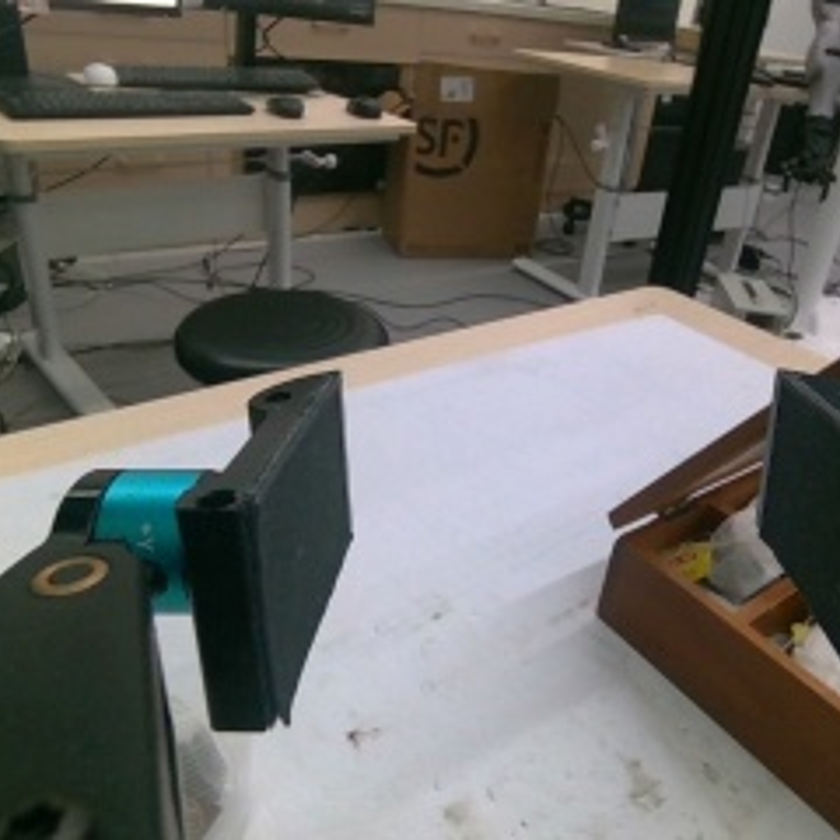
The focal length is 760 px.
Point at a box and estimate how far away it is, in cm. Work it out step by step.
Location: (467, 169)
Edge pixels: (459, 253), (480, 68)
Apparent size = √((480 − 459)² + (253 − 68)²) = 186 px
Actual size ≈ 61.2 cm
Depth = focal length × actual size / apparent size = 760 × 61.2 / 186 = 250.1 cm
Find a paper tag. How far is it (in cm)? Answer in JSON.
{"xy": [456, 85], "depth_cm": 244.3}
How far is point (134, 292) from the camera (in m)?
2.236
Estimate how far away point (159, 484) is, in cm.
8.3
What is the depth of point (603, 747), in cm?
31.4
